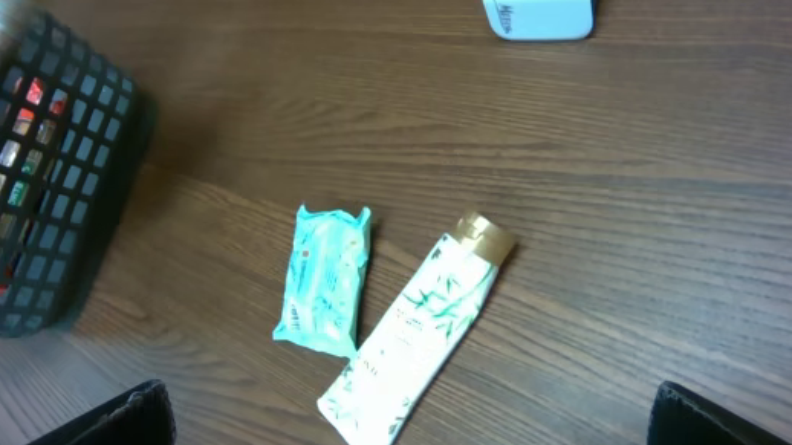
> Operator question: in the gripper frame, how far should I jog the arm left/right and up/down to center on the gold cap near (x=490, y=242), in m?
right: 0.058 m; down: 0.091 m
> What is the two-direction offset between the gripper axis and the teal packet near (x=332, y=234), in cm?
left: 6.9 cm; down: 11.6 cm
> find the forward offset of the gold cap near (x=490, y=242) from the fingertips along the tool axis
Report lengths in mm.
256 mm
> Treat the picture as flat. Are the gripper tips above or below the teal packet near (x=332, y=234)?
below
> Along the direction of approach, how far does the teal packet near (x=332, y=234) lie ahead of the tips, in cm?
32.2 cm
